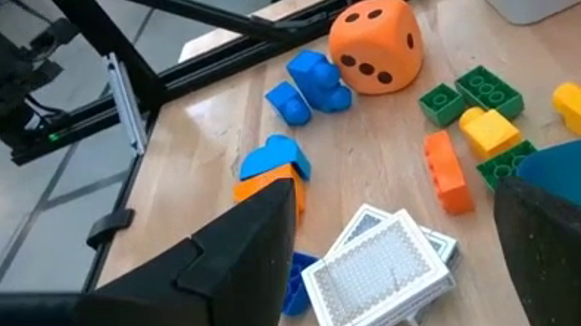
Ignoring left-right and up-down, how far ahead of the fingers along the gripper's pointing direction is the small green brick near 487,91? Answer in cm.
The small green brick near 487,91 is 31.2 centimeters ahead.
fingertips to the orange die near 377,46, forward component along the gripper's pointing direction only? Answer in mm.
386 millimeters ahead.
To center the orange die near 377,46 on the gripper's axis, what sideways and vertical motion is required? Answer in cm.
The alignment correction needed for the orange die near 377,46 in gripper coordinates is 1.9 centimeters to the right and 5.0 centimeters down.
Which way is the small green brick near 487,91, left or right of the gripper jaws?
For the small green brick near 487,91, it's right.
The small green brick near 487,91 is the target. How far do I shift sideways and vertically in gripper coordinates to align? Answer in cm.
It's 11.5 centimeters to the right and 7.5 centimeters down in the gripper's frame.
